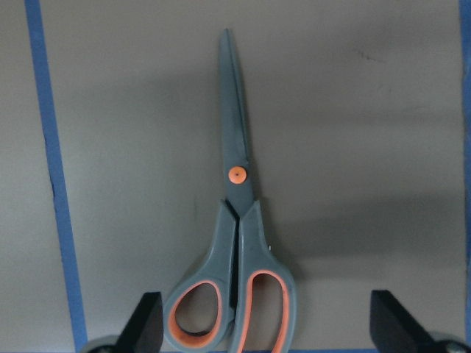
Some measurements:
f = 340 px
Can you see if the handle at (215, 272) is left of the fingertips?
Yes.
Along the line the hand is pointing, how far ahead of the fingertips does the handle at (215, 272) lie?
1.3 inches.
